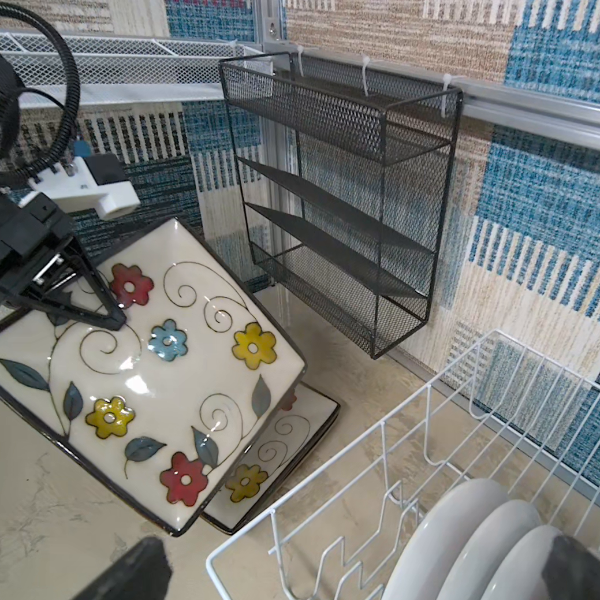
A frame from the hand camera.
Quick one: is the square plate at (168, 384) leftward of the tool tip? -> Yes
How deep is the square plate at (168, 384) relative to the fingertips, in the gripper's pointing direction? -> 25.1 cm
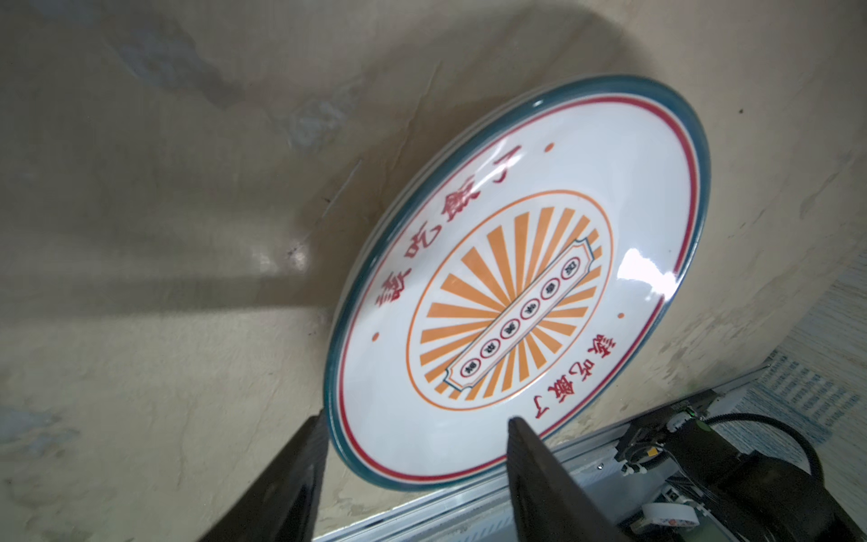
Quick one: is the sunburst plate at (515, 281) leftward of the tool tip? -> No
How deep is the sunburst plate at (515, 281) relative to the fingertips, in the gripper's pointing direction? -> 5.8 cm
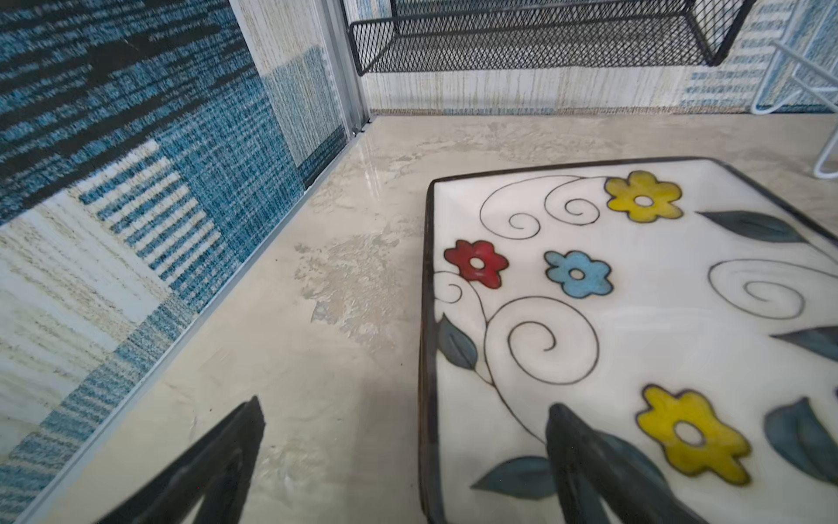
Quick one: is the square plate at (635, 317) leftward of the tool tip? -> No
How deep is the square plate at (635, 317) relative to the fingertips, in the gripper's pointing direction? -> 5.7 cm
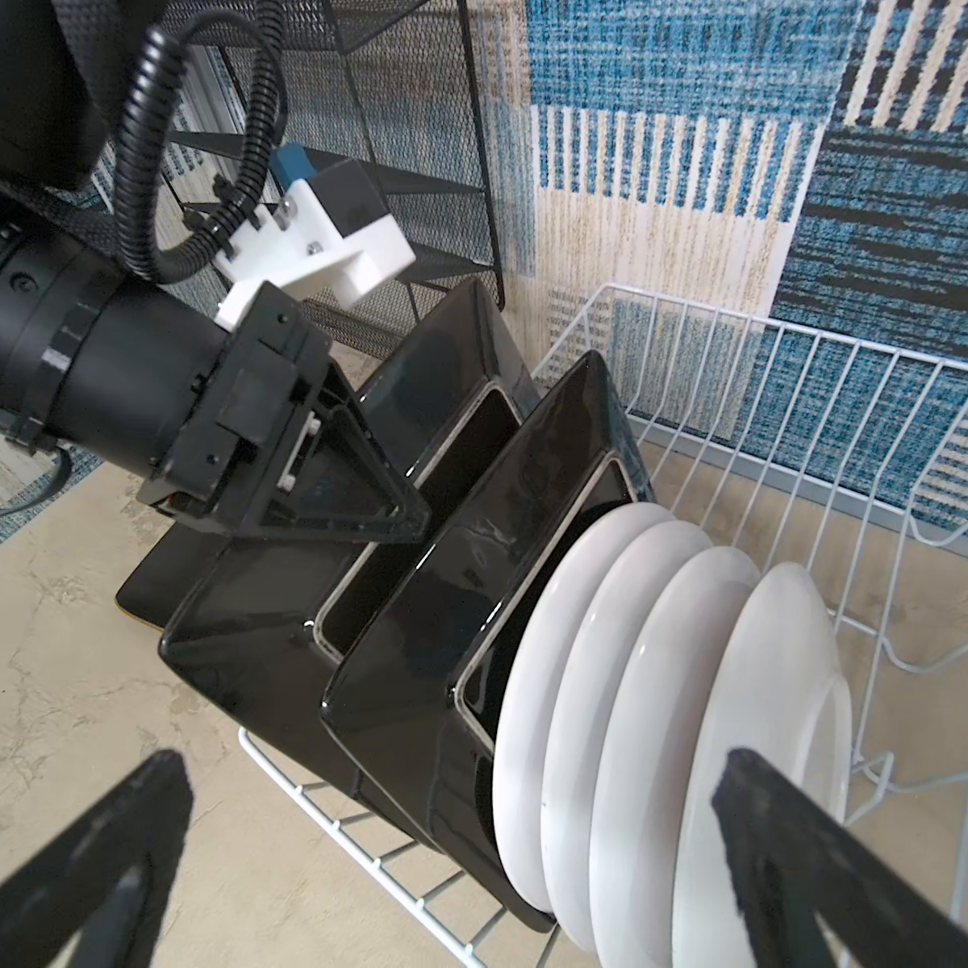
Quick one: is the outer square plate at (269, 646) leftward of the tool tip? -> Yes
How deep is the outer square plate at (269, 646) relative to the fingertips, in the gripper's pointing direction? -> 9.9 cm
